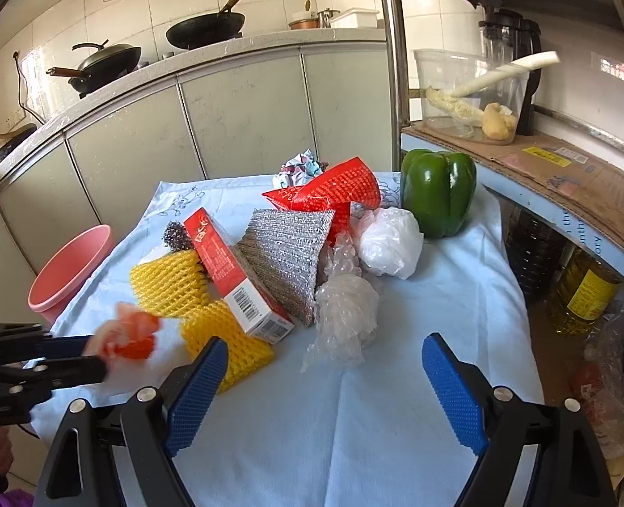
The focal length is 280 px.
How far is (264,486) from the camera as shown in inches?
4.48

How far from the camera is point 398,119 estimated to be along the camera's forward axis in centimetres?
46.9

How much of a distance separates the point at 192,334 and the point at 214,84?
756 millimetres

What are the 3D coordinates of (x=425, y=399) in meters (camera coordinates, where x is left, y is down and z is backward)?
(-0.069, 0.090, -0.141)

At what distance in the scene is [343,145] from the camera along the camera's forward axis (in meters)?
0.962

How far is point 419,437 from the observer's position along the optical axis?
0.124 m

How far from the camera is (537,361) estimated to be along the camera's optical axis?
0.435m

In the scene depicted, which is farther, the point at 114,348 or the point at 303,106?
the point at 303,106

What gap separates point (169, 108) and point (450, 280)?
81.8 centimetres

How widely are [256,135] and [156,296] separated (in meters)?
0.720

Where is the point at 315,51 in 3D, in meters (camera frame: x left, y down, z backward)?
(-0.002, -0.659, -0.720)

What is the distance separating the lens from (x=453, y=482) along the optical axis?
9.6 centimetres

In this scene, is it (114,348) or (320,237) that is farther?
(320,237)

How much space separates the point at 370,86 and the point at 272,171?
48.5 centimetres

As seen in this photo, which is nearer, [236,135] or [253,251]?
[253,251]

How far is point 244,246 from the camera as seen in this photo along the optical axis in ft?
0.860

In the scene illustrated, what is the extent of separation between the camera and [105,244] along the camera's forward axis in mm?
348
